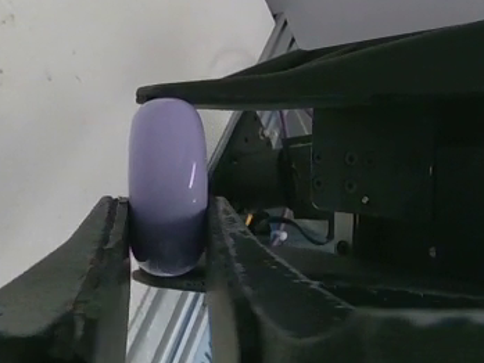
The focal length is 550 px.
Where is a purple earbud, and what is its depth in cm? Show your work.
Location: (165, 148)
Endpoints: (168, 99), (168, 275)
Apparent size = 275 - 99 = 176 px
Real size: about 4.5 cm
Depth = focal length * real size / apparent size = 550 * 4.5 / 176 = 14.1 cm
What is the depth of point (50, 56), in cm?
40.1
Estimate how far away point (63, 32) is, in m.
0.415
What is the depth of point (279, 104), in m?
0.159
